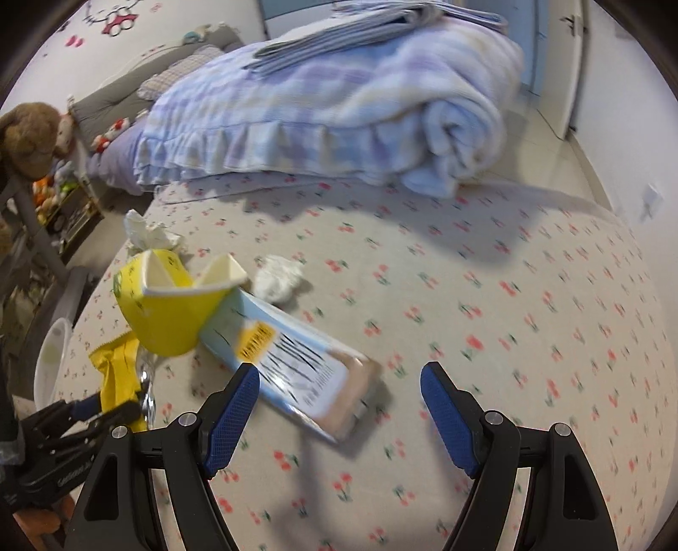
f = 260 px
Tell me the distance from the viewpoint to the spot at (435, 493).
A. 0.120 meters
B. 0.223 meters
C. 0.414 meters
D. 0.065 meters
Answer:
A
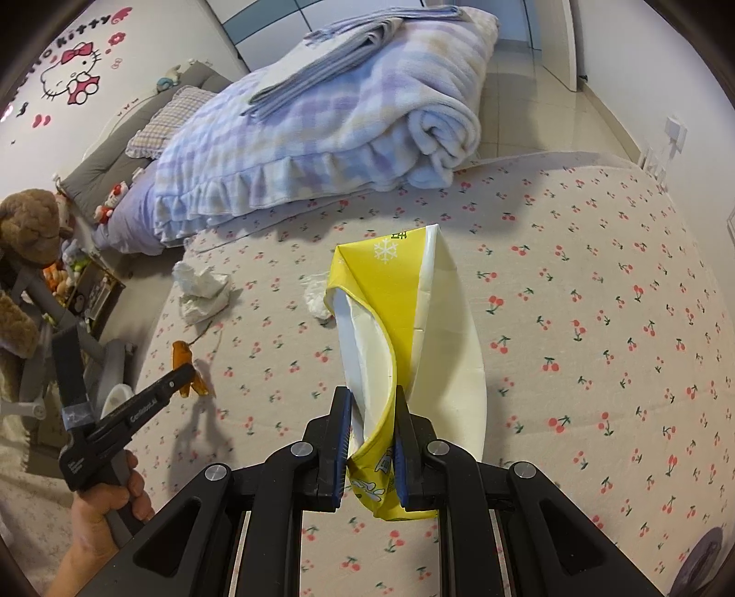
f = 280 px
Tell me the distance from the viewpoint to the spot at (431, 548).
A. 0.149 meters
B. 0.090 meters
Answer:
A
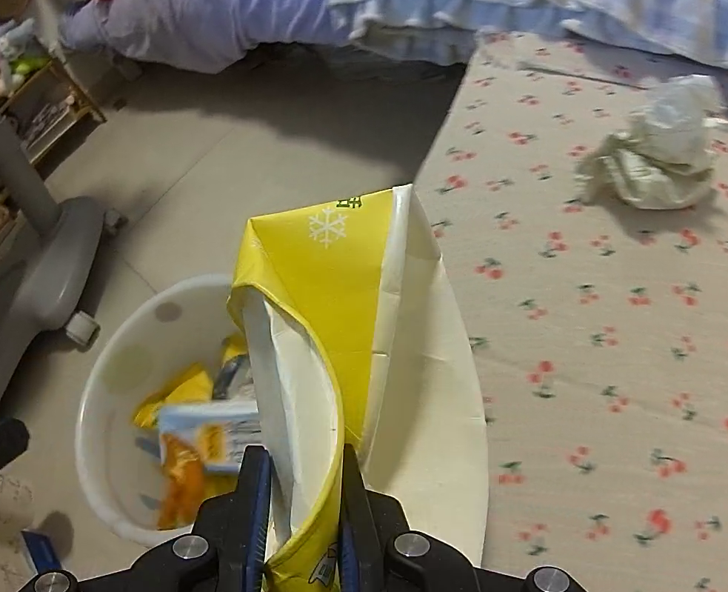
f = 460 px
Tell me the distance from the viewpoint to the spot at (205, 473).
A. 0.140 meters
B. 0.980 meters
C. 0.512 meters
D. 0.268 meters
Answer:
D
